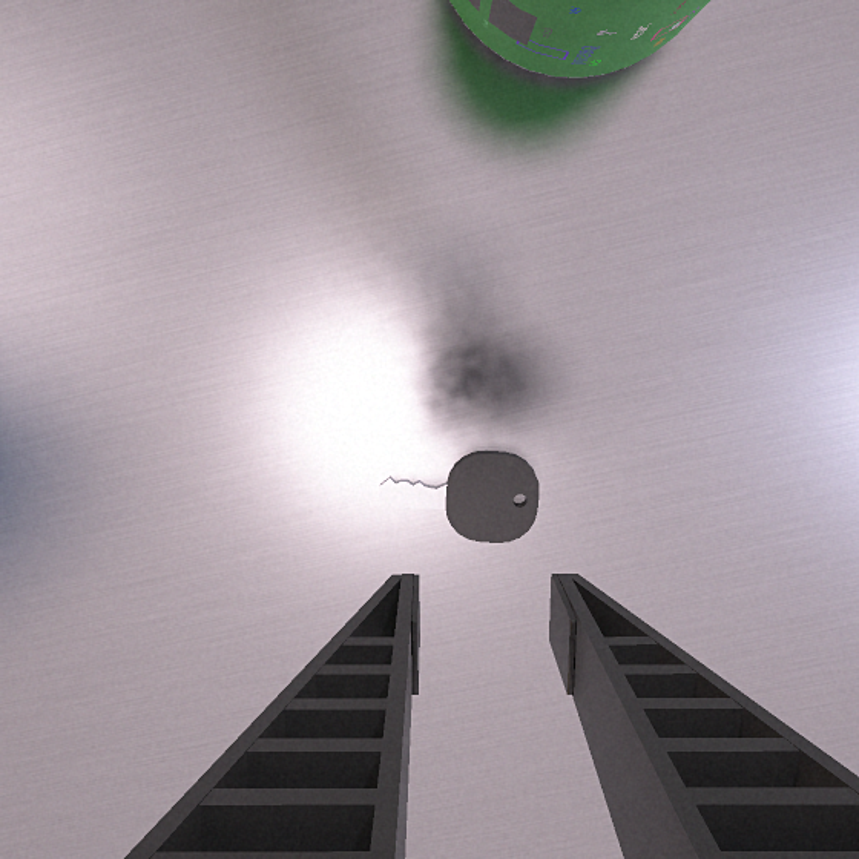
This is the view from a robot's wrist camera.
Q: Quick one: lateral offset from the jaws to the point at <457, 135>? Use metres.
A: 0.003 to the left
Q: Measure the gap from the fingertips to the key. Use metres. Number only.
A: 0.074
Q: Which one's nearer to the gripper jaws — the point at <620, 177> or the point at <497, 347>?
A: point at <497, 347>
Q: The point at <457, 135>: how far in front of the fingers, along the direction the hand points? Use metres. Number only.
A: 0.076
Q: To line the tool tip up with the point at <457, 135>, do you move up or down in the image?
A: up
